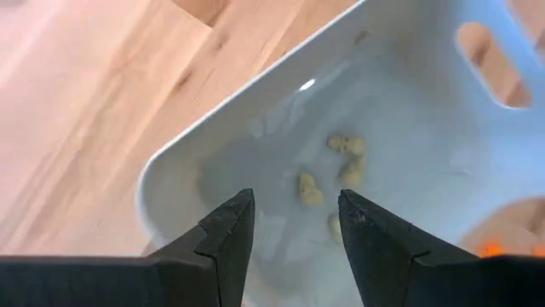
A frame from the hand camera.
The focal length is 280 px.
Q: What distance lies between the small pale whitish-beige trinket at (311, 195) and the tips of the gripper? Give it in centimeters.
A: 10 cm
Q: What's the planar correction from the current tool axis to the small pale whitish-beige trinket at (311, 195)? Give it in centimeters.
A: right 2 cm / down 4 cm
